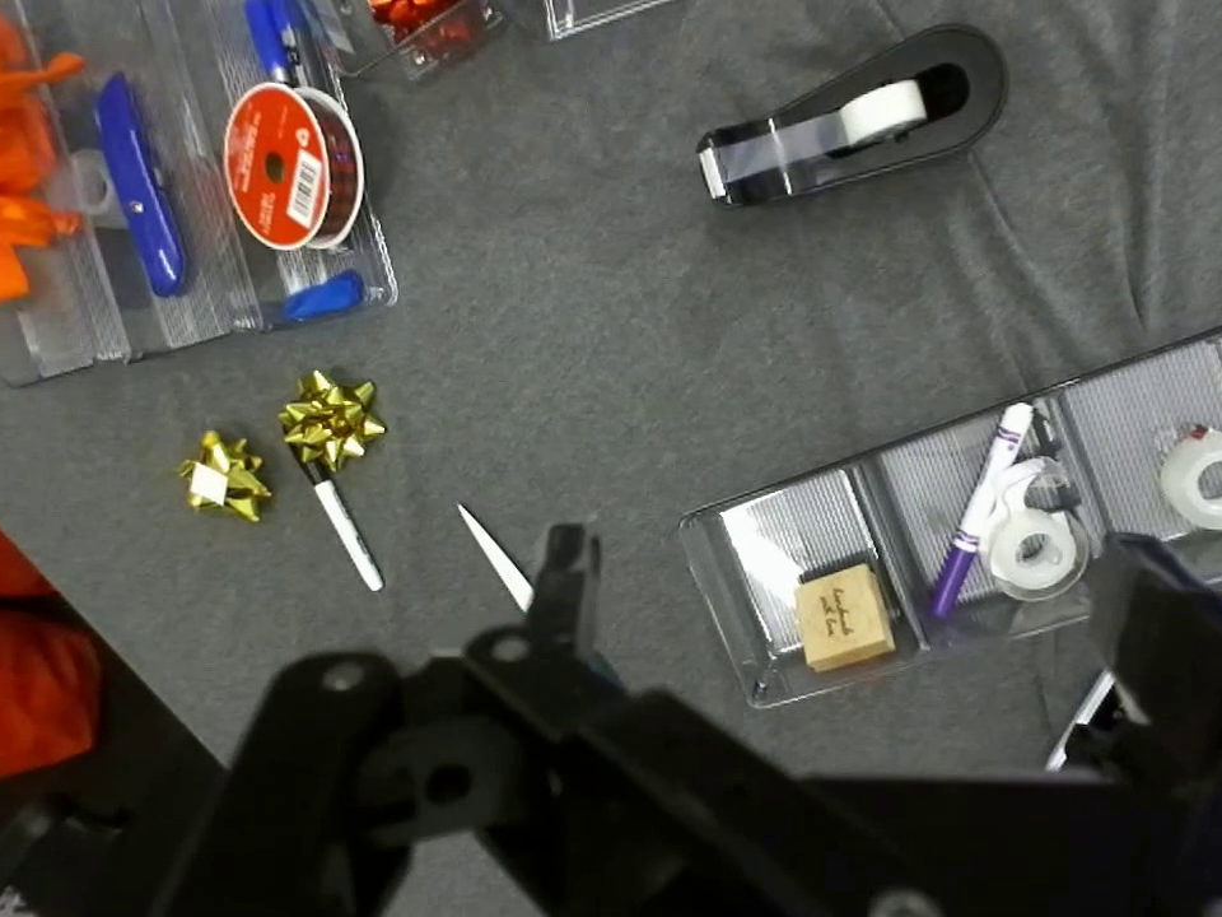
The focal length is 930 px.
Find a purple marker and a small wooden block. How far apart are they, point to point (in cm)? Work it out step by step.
Purple marker: at (980, 515), depth ≈ 56.6 cm
Small wooden block: at (844, 618), depth ≈ 56.5 cm
Gap across the image ≈ 10.4 cm
Depth gap = 56.6 - 56.5 = 0.1 cm
Total distance = √(gap across the image² + depth gap²) = √(10.4² + 0.1²) = 10.4 cm
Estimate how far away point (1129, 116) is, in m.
0.52
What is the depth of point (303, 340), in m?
0.66
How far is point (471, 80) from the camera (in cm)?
60.2
